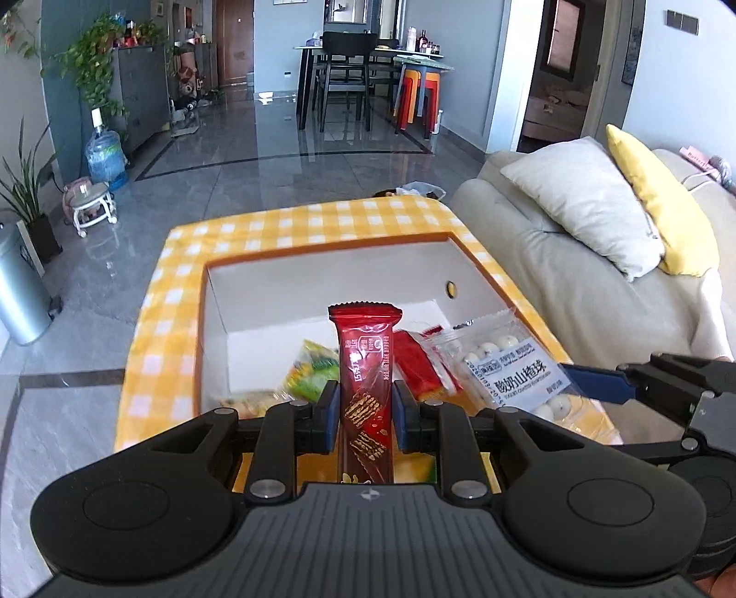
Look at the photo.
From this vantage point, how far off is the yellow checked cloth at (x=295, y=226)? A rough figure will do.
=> Estimated at 60 cm.
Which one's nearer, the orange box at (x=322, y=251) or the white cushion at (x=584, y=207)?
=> the orange box
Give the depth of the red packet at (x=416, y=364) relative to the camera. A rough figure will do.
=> 35 cm from the camera.
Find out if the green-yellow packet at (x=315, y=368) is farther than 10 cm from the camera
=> Yes.
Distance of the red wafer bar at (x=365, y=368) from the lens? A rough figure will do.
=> I'd say 15 cm.
